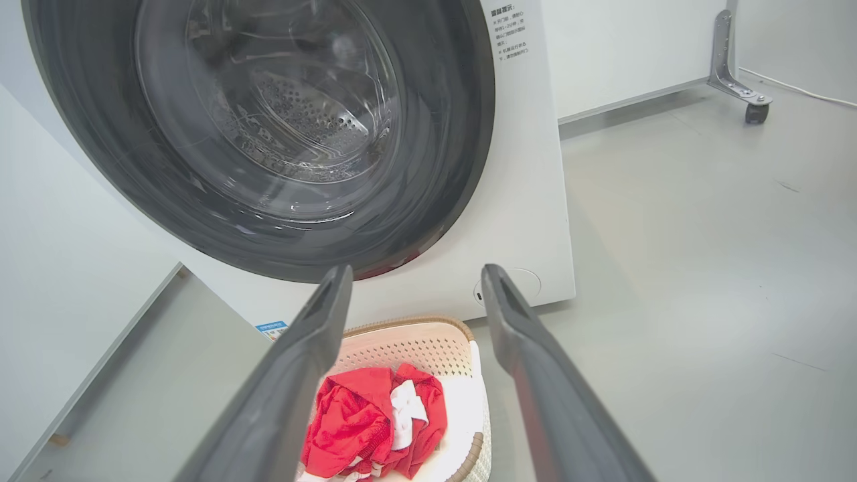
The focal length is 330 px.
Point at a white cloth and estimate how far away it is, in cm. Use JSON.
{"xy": [409, 409], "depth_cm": 47.1}
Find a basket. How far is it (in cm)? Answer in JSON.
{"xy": [430, 342], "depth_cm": 51.2}
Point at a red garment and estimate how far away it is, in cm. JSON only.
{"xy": [349, 432], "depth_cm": 44.3}
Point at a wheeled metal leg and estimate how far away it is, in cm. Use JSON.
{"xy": [721, 81], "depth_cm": 83.5}
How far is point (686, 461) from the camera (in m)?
0.372
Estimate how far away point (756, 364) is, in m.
0.415
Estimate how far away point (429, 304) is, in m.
0.558
